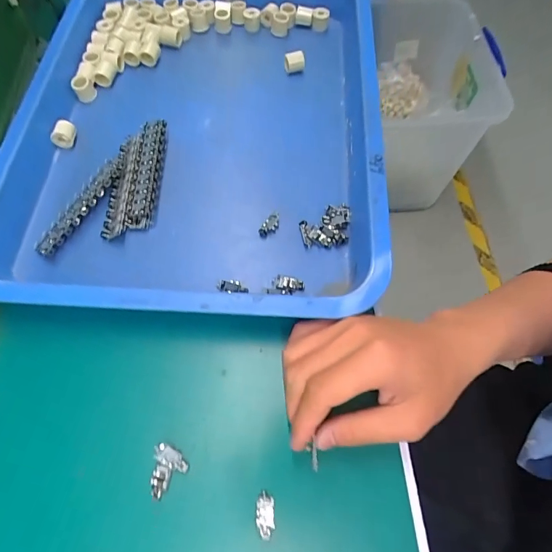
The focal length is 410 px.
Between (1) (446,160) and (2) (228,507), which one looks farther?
(1) (446,160)

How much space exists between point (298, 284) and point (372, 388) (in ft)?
0.382

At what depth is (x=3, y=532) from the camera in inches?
11.12

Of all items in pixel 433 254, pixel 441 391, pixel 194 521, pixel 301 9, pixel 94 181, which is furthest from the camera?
pixel 433 254

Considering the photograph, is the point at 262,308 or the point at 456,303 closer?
the point at 262,308

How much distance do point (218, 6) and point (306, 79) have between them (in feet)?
0.479

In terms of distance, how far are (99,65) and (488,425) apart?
1.785 feet

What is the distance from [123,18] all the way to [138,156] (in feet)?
0.718

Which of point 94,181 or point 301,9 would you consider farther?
point 301,9

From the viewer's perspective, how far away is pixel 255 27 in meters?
0.512

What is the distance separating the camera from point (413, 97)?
4.098 ft

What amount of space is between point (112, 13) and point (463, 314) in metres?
0.511

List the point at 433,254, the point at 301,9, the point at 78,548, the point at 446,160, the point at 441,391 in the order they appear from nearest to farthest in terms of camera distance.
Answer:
1. the point at 441,391
2. the point at 78,548
3. the point at 301,9
4. the point at 446,160
5. the point at 433,254

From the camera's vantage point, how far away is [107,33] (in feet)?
1.556

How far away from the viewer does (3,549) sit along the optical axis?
10.97 inches

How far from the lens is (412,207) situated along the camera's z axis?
4.250 feet

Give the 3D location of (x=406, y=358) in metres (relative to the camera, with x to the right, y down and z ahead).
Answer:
(0.081, 0.051, 0.256)

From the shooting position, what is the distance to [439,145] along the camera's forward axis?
37.26 inches

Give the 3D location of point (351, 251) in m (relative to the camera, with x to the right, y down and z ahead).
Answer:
(0.065, -0.021, 0.356)

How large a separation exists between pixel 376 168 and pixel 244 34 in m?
0.286

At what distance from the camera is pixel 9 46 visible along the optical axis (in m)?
0.504

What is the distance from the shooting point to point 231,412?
1.180 ft

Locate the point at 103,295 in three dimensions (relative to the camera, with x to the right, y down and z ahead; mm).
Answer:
(-127, 14, 304)
